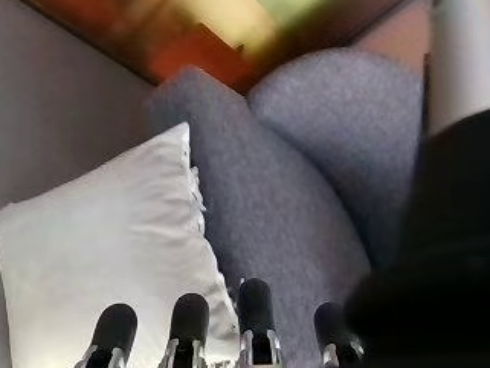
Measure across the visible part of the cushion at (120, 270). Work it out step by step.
Actual span ≈ 33.7 cm
Edges: (6, 299), (209, 248)
Span in pixels = √((209 − 6)² + (299 − 248)²) = 209 px
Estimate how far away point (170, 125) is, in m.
0.896
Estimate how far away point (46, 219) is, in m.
0.769
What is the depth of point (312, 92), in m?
1.067
